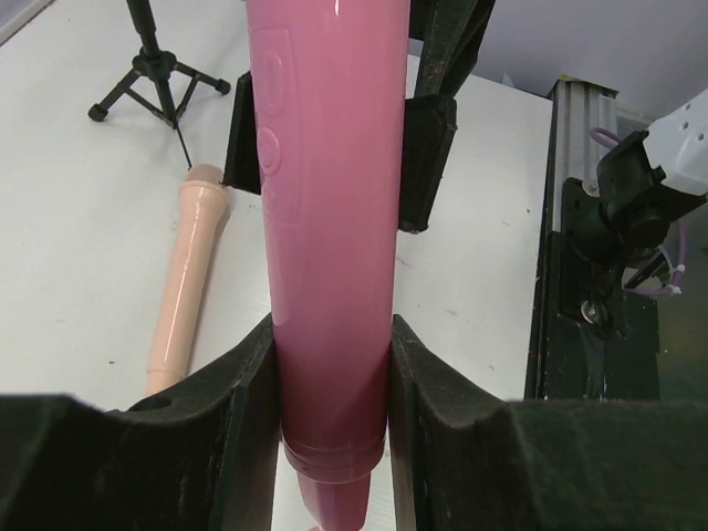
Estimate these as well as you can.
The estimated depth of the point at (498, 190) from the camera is 54.0 cm.
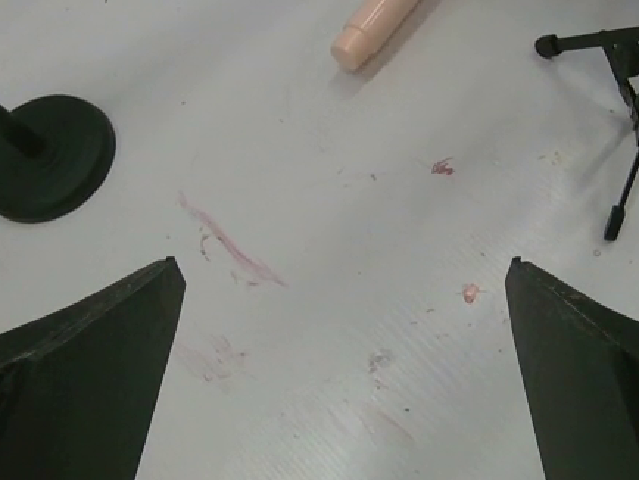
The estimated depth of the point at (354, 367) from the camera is 36.8 cm.
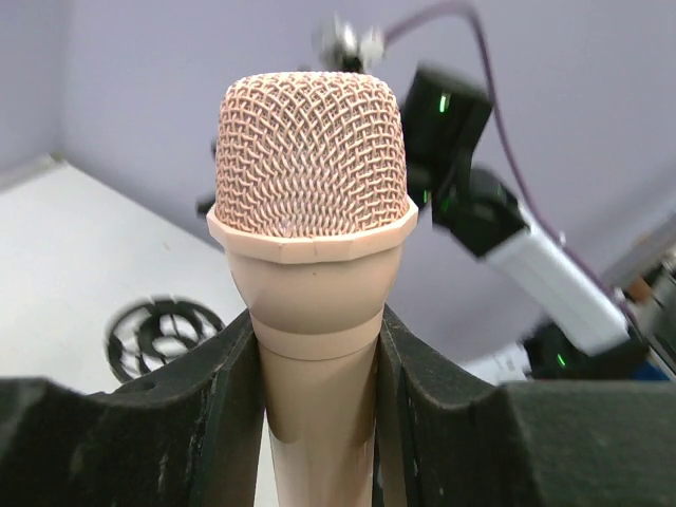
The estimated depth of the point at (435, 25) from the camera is 60.4 cm.
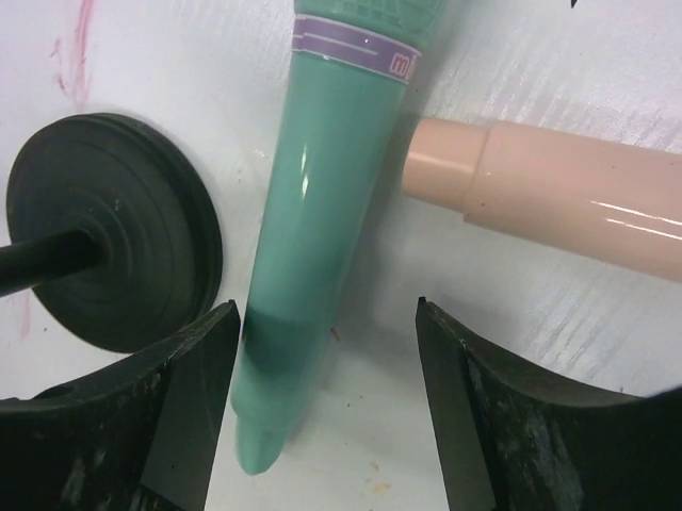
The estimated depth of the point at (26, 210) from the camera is 18.9 cm.
